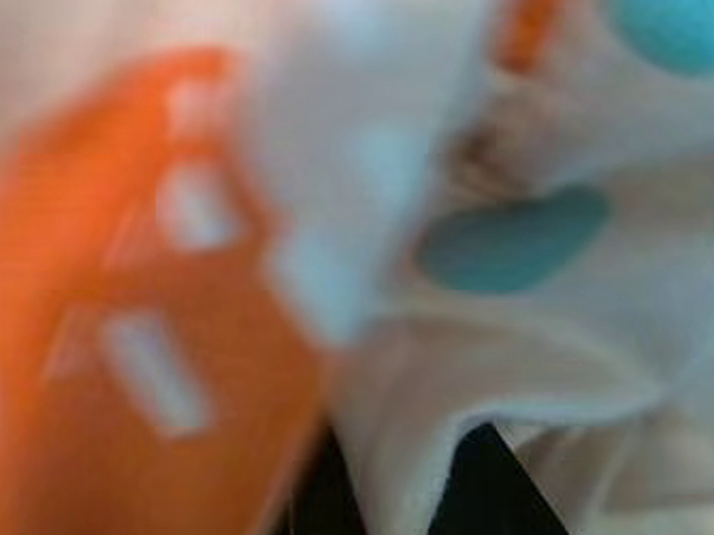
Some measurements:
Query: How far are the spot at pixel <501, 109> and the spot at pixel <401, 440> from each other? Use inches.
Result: Around 1.2 in.
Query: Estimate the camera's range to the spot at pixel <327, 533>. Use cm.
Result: Roughly 7.3 cm.
